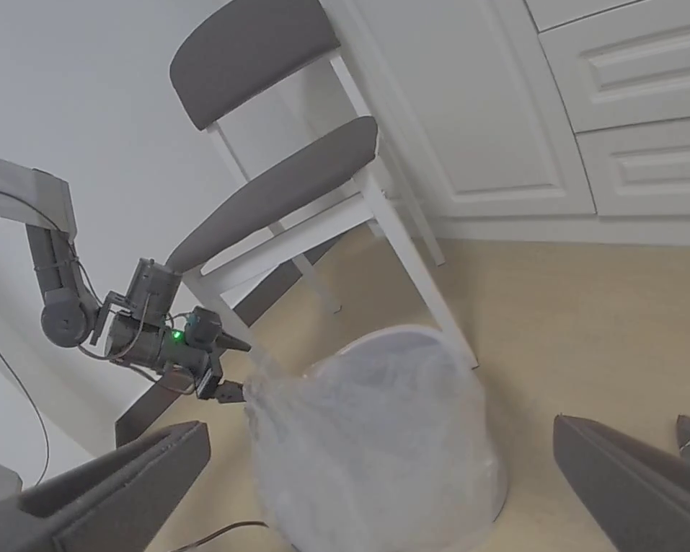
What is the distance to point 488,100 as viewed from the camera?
62.6 centimetres

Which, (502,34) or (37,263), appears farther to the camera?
(502,34)

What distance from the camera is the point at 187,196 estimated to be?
113.5 centimetres

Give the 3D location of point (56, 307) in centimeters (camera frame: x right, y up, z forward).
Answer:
(-31.6, -4.0, 35.5)

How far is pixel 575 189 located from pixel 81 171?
4.134ft

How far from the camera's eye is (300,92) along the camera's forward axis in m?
0.997

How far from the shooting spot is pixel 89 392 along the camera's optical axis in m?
1.035

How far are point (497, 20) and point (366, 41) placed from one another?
31.1 cm

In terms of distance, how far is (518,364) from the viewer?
604 millimetres

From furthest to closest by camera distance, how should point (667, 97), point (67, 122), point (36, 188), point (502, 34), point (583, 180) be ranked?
point (67, 122) → point (583, 180) → point (502, 34) → point (667, 97) → point (36, 188)

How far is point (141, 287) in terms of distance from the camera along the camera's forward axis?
0.414 meters

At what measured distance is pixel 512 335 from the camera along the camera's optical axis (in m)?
0.658

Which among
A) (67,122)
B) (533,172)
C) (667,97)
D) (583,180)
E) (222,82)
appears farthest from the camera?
(67,122)

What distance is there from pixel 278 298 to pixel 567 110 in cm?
111.8

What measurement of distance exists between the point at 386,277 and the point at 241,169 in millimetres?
497

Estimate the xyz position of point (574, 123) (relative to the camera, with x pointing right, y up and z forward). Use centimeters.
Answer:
(38.9, 25.4, 53.4)

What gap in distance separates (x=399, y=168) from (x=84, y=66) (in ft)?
3.168

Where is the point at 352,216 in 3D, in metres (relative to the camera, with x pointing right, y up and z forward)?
(0.010, 0.082, 0.517)

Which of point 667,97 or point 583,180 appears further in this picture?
point 583,180

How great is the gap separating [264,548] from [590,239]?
0.866m

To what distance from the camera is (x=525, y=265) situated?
0.775 m

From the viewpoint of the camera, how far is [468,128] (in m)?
0.706

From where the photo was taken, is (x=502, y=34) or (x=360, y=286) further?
(x=360, y=286)
